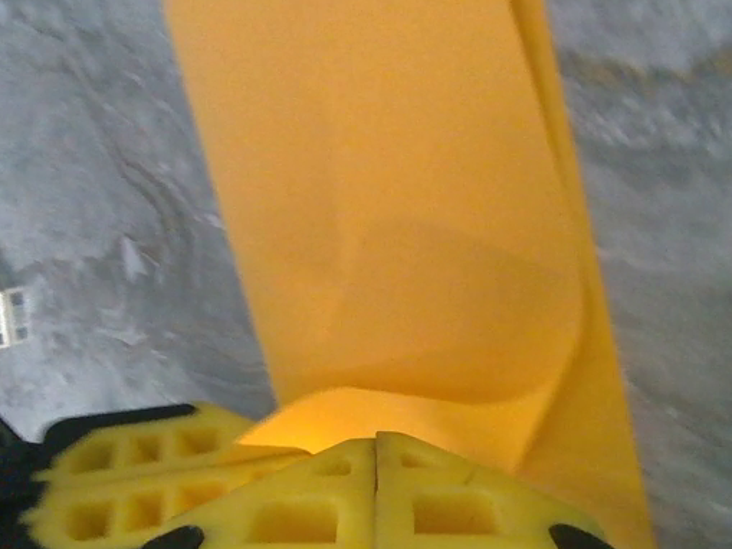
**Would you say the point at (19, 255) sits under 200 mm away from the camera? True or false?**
false

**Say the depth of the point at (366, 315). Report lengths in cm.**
roughly 12.3 cm

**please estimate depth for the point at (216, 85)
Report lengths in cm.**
roughly 14.7 cm

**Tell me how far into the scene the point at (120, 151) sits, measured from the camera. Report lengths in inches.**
roughly 8.2 in

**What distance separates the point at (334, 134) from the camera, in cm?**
roughly 11.7 cm

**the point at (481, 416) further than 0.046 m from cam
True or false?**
true

